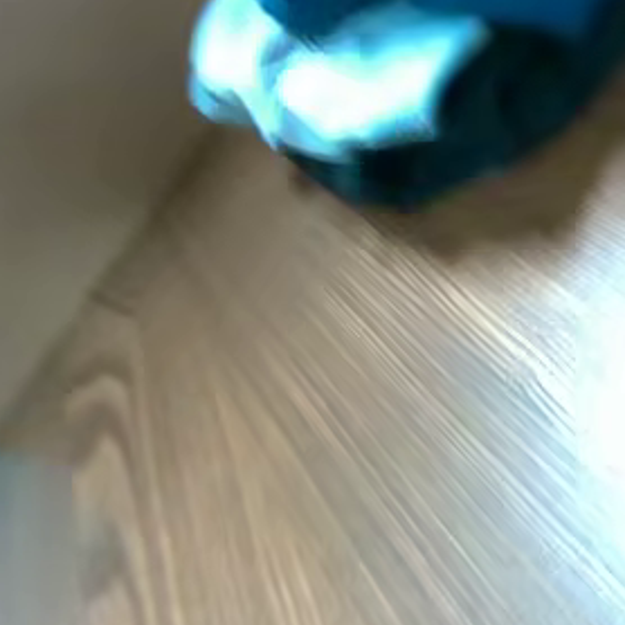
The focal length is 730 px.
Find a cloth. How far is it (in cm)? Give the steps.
Pixel: (338, 95)
Edges: (314, 158), (344, 20)
Span in the image = √((344 - 314)² + (158 - 20)²) = 141 px
Actual span ≈ 6.3 cm
Distance from the camera = focal length · actual span / span in the image = 730 · 6.3 / 141 = 32.6 cm
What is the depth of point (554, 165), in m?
0.313
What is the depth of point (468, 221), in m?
0.336
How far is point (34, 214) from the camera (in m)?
0.625
